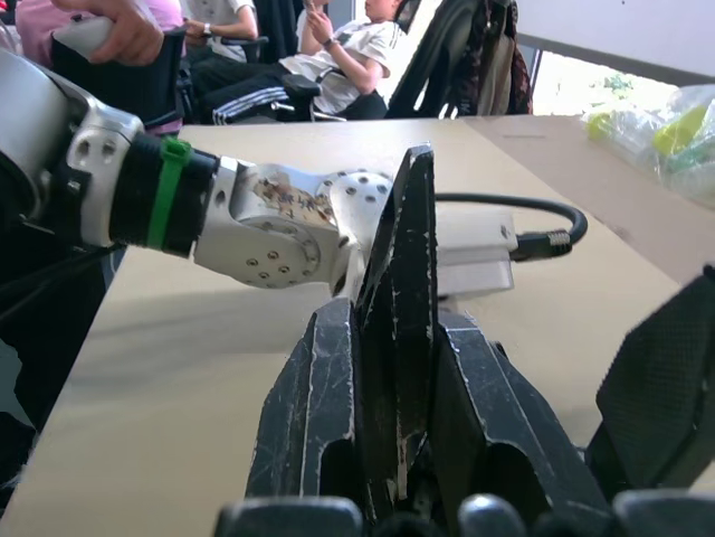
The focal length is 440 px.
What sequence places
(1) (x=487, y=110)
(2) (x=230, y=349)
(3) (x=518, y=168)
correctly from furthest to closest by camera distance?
1. (1) (x=487, y=110)
2. (3) (x=518, y=168)
3. (2) (x=230, y=349)

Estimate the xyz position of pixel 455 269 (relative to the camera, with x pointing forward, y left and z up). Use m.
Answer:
(0.153, -0.035, -0.001)

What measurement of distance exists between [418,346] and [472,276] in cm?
8.3

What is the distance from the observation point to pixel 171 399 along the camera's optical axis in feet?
0.72

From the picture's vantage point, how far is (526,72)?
86.8cm

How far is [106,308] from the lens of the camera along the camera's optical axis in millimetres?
277

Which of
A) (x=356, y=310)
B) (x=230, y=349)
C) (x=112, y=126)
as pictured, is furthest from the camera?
(x=230, y=349)

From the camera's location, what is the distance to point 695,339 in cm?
7.5

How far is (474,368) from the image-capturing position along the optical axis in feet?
0.23

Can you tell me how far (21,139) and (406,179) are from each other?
0.566 ft

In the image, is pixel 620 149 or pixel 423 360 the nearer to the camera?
pixel 423 360

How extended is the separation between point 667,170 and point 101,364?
1.736 feet

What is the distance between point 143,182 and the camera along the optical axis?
193 mm

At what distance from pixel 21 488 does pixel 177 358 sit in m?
0.08

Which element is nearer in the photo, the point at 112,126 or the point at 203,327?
the point at 112,126

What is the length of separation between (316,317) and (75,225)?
0.16 metres

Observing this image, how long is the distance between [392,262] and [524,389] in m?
0.03

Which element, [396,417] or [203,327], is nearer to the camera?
[396,417]

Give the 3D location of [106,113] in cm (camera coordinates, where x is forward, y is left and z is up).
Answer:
(19.1, 10.9, 6.6)

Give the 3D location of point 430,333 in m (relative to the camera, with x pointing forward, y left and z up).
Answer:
(0.077, -0.013, -0.012)

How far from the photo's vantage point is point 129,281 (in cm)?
30.0

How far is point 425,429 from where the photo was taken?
0.264ft

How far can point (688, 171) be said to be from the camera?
427mm
